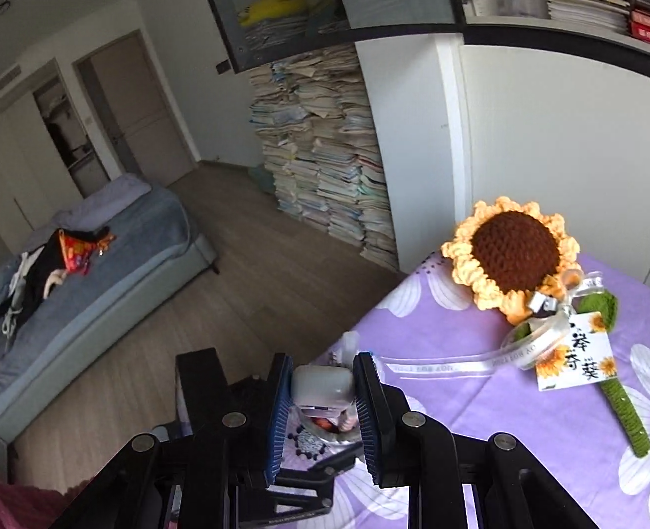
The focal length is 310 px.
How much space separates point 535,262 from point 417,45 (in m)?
0.51

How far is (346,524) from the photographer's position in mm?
215

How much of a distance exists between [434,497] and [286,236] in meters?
1.59

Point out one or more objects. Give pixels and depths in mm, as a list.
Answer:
- crochet sunflower [514,252]: 331 mm
- paper tag [572,358]: 245 mm
- small white-grey correction tape [322,380]: 110 mm
- pen holder [324,427]: 218 mm

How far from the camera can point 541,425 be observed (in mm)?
229

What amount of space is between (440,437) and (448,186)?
0.74m

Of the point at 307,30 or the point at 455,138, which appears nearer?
the point at 307,30

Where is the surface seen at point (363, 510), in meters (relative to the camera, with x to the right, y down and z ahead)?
(0.038, 0.235, 0.223)

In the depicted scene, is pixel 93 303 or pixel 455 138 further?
pixel 93 303

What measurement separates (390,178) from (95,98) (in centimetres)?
361.2

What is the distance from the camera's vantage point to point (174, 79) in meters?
2.64

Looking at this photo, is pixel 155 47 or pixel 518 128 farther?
pixel 155 47

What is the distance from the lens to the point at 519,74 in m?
0.43

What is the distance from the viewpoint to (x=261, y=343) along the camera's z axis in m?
1.11

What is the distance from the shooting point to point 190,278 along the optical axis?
1.40 meters

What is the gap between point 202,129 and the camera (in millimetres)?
2902

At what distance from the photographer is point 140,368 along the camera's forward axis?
112.6cm

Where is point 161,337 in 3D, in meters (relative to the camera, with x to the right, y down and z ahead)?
(-0.757, 0.328, 1.249)
